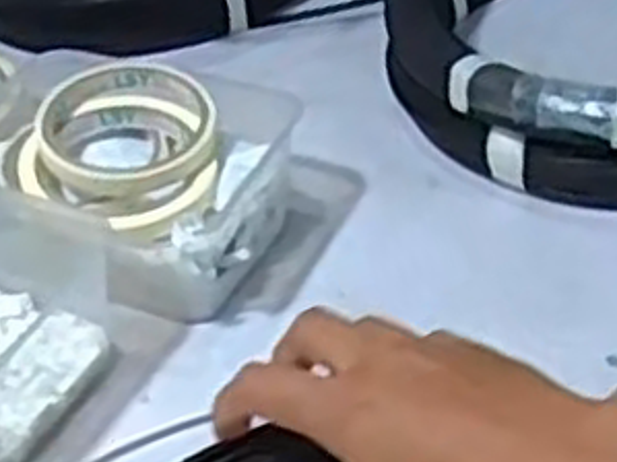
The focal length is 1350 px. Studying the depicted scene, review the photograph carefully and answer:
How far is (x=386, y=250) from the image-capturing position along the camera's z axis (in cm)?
68.9

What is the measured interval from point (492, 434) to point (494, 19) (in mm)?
442

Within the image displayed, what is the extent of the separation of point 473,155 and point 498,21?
16.1 centimetres

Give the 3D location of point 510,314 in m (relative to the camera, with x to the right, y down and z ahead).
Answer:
(0.097, 0.040, 0.640)

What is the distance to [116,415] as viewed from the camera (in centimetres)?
64.0

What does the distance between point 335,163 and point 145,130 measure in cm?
11.0

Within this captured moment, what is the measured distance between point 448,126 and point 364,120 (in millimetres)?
86

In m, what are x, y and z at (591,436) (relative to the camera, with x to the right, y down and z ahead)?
(0.095, 0.069, 0.446)

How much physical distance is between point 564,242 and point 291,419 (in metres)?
0.222

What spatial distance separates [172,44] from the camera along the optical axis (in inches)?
34.17

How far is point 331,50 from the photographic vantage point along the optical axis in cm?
84.6

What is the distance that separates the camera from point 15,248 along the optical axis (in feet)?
2.306

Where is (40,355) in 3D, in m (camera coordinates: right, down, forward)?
(-0.126, 0.059, 0.645)

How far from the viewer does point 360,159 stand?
2.486ft

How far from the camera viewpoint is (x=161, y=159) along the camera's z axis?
0.684 metres

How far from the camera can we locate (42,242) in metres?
0.692

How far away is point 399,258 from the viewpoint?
68.2cm
